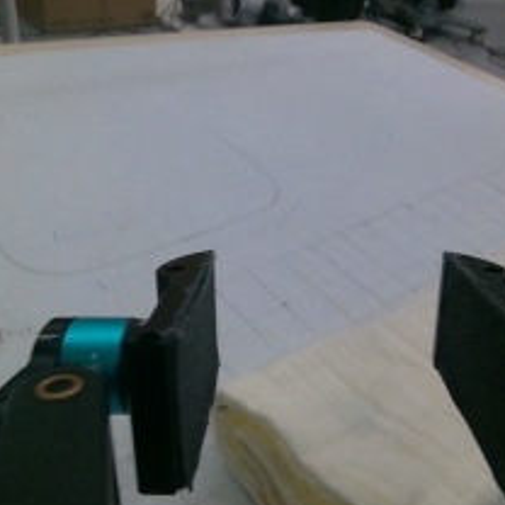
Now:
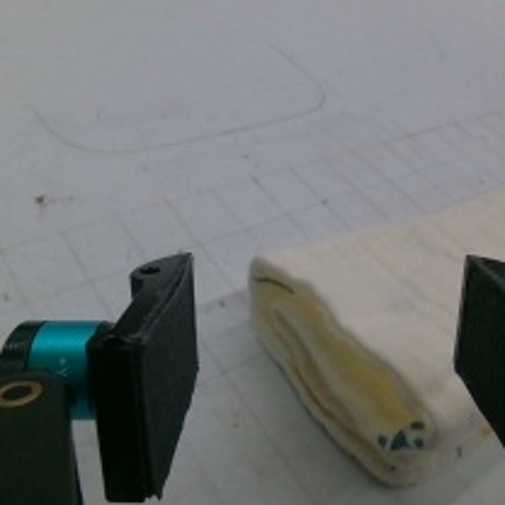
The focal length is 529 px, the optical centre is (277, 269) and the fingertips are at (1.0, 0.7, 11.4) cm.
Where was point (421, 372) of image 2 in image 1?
out of view
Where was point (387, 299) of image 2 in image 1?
[348, 420]
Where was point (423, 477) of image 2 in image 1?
out of view
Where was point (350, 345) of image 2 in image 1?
[312, 484]
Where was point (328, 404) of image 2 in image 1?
out of view
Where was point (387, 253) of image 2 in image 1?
[346, 366]
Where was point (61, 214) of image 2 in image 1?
[19, 348]
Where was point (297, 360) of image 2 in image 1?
[264, 488]
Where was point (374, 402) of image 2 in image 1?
out of view
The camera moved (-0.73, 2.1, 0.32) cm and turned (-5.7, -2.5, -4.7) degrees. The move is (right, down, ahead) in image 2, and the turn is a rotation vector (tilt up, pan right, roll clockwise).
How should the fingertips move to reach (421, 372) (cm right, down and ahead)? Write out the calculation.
Match in image 1: out of view, so can't triangulate
Depth by eye ~ 12.1 cm
Right of the camera = (x - centre x) * depth / focal length = (421 - 277) * 12.1 / 529 = 3.3 cm
Down from the camera = (y - centre y) * depth / focal length = (372 - 269) * 12.1 / 529 = 2.4 cm
From the fingertips = (right, down, depth) - fingertips = (3.3, 2.4, 12.1) - (1.0, 0.7, 11.4) = (2.3, 1.7, 0.7) cm
Between the fingers? maybe
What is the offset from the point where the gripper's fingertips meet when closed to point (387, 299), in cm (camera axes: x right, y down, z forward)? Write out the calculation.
Match in image 1: (348, 420)
Lens distortion: small
With the camera's turn undone = (348, 420) rotated by (5.7, 2.5, 4.7) degrees = (359, 371)
Disparity in y = 371 - 299 = 72 px
Pixels from centre = 371 - 269 = 102 px
Depth = (focal length * move down - pixels from centre * move ahead) / disparity = (529 * 2.1 - 102 * 0.32) / 72 = (1110.9 - 32.64) / 72 = 1078.26 / 72 = 15.0 cm
Right of the camera = (x - centre x) * depth / focal length = (387 - 277) * 15.0 / 529 = 3.1 cm
Down from the camera = (y - centre y) * depth / focal length = (299 - 269) * 15.0 / 529 = 0.9 cm
From the fingertips = (right, down, depth) - fingertips = (3.1, 0.9, 15.0) - (1.0, 0.7, 11.4) = (2.1, 0.2, 3.6) cm
Between the fingers? no
